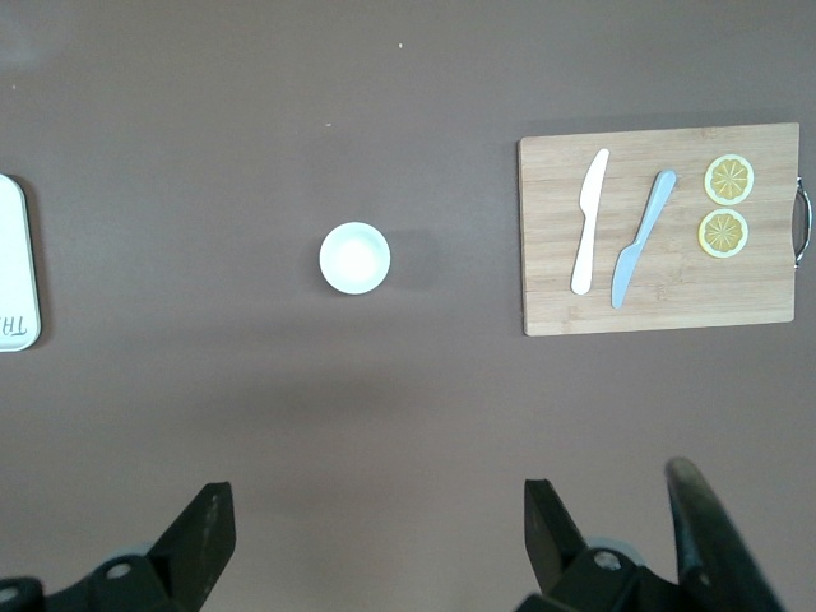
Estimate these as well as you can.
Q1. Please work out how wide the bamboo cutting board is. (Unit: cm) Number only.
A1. 32.5

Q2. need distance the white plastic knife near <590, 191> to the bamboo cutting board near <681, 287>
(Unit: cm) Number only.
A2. 16.3

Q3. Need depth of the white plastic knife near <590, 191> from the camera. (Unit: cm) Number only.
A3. 58.0

